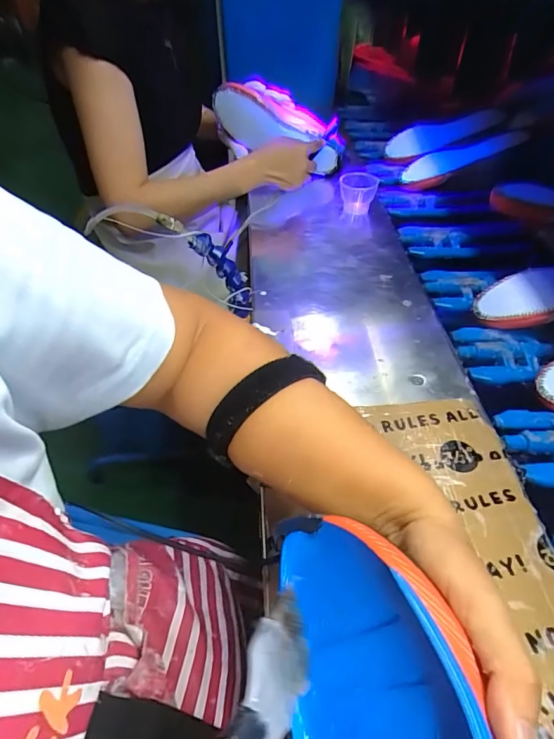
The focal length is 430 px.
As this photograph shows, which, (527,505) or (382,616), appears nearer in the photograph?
(382,616)

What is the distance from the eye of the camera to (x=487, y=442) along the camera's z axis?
0.42 m

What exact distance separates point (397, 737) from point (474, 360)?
459mm

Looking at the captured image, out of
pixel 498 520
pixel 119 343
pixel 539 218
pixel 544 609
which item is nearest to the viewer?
pixel 119 343

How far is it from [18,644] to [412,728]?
15.7 cm

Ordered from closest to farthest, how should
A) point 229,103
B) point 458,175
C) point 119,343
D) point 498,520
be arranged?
point 119,343
point 498,520
point 229,103
point 458,175

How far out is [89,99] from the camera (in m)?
0.57

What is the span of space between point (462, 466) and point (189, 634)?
273mm

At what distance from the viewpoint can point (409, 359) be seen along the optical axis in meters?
0.51

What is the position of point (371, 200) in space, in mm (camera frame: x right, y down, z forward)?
(159, -285, 732)

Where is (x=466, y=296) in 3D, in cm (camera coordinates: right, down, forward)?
(28.2, -10.9, 64.6)

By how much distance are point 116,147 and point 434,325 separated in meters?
0.50

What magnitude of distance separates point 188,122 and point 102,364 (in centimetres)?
79.6

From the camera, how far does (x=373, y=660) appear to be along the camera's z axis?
19.9cm

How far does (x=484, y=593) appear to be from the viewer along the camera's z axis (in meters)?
0.18

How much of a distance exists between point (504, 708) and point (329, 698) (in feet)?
0.28

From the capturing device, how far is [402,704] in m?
0.18

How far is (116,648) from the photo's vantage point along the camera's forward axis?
285mm

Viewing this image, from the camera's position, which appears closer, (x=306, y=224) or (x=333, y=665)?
(x=333, y=665)

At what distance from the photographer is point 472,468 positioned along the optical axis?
0.40 meters

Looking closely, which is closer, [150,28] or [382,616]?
[382,616]

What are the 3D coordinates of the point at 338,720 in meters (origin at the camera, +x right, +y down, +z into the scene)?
(0.029, 0.164, 0.203)

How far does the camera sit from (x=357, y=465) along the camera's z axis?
239 mm
